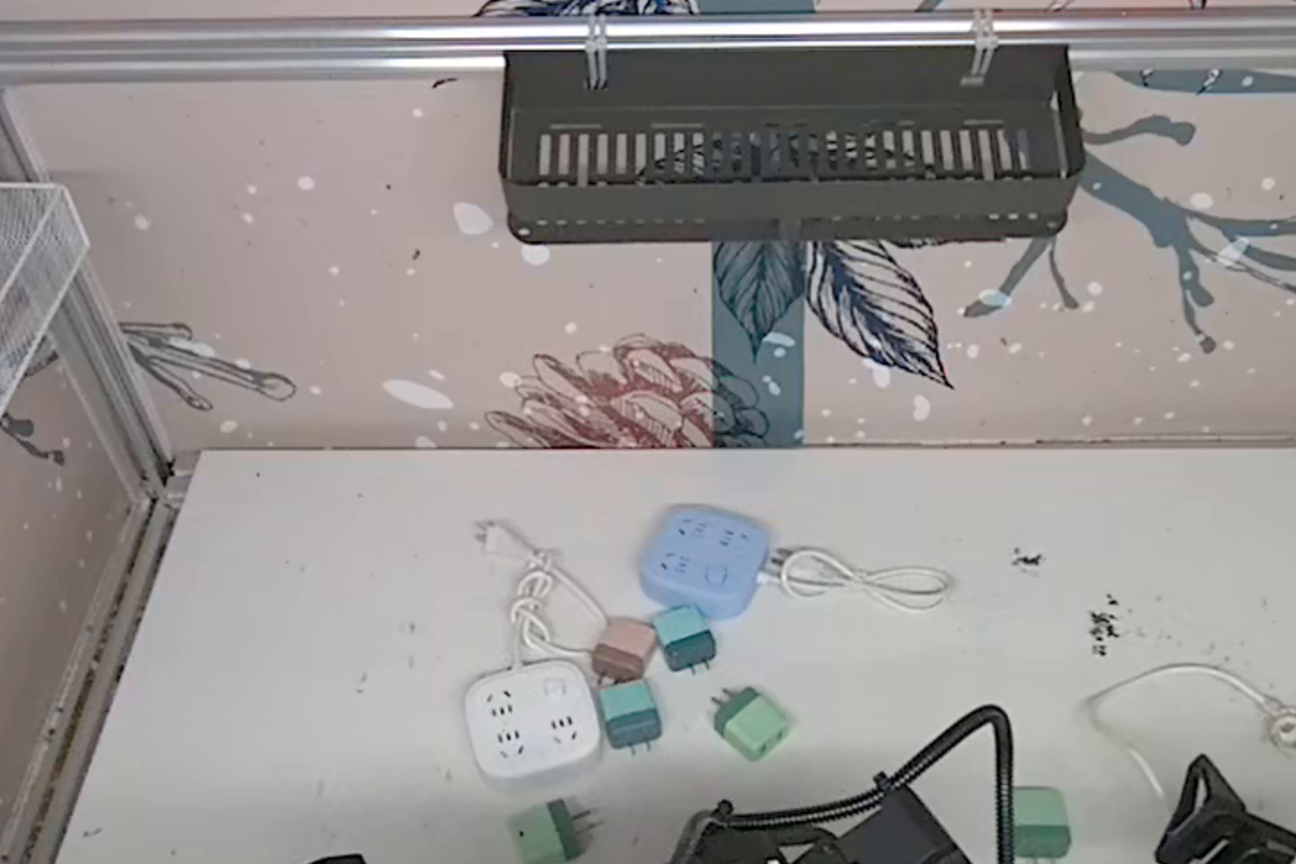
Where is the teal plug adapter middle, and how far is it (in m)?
(632, 716), 1.024 m
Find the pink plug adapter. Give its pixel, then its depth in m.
(627, 641), 1.080 m
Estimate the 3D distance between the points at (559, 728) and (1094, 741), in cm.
41.4
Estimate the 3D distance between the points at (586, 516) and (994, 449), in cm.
40.4
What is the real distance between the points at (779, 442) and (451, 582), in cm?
35.1
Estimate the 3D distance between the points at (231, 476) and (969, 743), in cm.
82.1
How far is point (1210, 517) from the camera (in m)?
1.19
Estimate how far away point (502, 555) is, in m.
1.14
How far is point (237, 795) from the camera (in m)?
1.02
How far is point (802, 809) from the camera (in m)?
0.68
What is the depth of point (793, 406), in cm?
125.1
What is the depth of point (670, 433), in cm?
126.8
